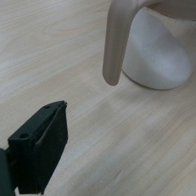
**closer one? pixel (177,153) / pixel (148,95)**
Pixel (177,153)

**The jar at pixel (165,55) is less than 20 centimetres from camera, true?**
Yes

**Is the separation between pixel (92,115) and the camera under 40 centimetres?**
Yes

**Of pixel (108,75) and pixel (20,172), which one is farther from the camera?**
Pixel (108,75)

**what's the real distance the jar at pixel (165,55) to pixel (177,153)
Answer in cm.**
Around 7.9 centimetres

